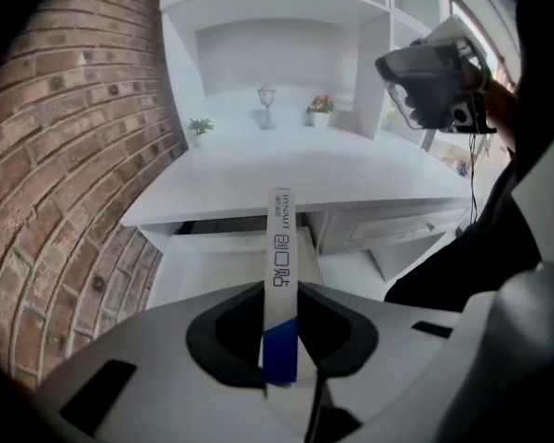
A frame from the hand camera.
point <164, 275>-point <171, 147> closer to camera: point <164, 275>
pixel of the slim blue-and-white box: <280, 243>
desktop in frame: yes
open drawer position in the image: <202, 271>
